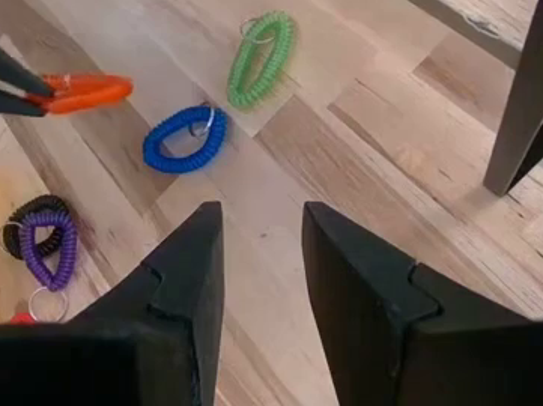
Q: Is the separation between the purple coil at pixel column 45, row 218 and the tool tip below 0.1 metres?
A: no
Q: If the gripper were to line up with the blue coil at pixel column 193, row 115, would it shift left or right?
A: left
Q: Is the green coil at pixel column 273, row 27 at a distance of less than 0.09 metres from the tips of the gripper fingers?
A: no
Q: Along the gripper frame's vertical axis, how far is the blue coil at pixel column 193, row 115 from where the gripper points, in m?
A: 0.044 metres down
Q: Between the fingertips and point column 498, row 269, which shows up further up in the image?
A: the fingertips
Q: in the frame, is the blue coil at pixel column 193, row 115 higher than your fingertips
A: yes
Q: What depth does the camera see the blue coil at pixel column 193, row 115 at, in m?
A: approx. 0.319 metres
